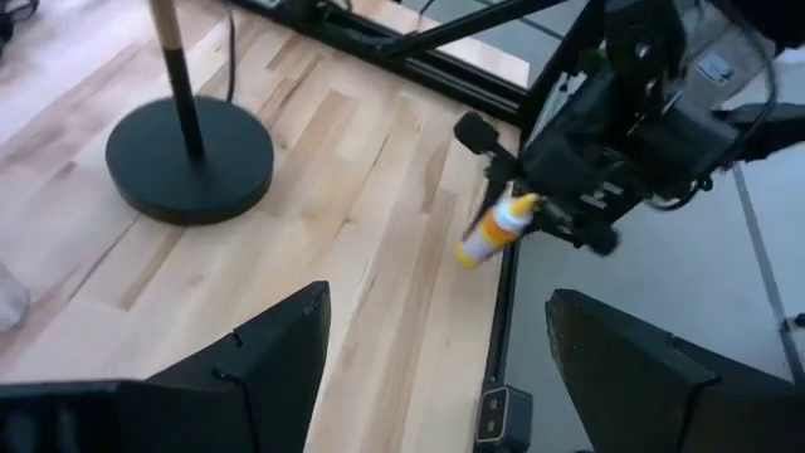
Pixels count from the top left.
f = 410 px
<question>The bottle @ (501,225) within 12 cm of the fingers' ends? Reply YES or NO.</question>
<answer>NO</answer>
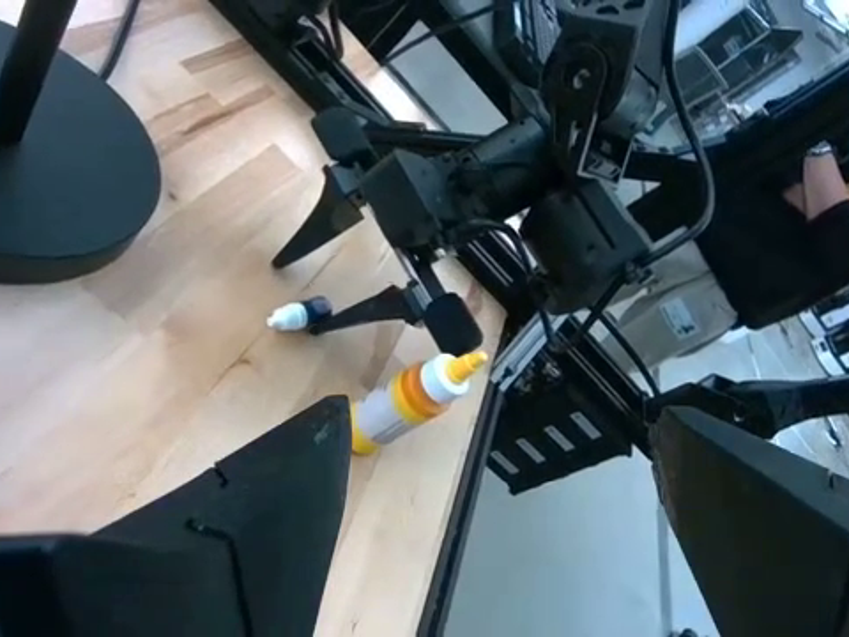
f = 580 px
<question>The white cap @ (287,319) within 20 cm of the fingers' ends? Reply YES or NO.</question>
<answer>NO</answer>
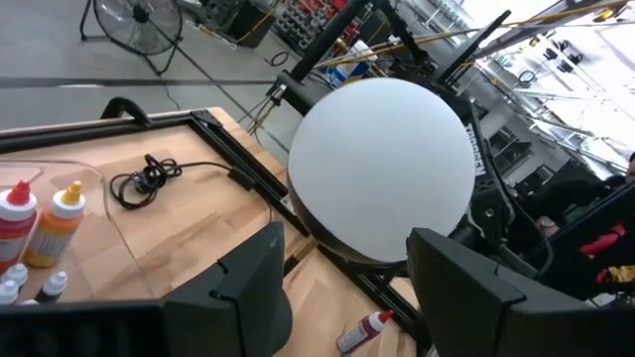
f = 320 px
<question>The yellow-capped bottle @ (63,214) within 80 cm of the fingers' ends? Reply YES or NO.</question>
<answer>YES</answer>
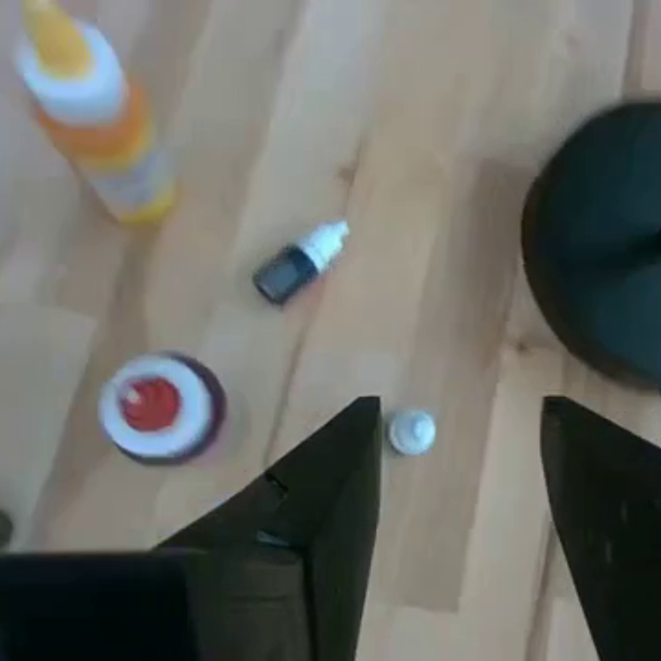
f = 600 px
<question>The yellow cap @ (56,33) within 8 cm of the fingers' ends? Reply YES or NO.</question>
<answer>NO</answer>
